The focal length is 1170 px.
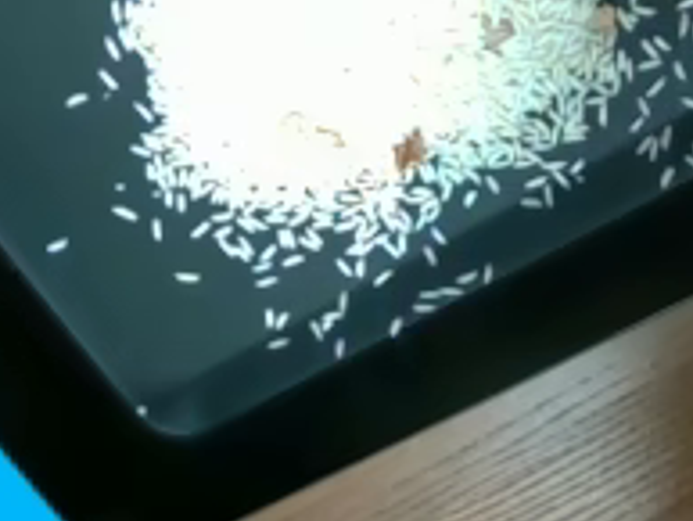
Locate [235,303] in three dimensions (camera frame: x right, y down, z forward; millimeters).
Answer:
(-31, 11, 347)

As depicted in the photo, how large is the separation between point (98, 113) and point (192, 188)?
33 millimetres

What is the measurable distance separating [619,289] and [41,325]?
16.9cm

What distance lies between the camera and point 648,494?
359mm

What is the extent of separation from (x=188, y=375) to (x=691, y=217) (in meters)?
0.16

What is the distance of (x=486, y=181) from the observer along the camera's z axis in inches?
12.43

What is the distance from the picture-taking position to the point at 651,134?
0.30m

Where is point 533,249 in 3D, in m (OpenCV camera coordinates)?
(0.053, -0.003, 0.324)

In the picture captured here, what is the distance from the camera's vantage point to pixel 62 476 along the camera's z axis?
345 mm

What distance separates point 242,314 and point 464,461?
82mm

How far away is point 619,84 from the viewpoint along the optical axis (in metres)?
0.30

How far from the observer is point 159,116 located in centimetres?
32.2

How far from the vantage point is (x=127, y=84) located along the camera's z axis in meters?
0.32

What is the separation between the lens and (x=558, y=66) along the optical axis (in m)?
0.30

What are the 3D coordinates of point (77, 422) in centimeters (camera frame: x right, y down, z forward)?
(-7.7, 4.6, 35.9)

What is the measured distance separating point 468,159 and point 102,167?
0.336ft

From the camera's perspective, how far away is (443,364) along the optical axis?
0.33m
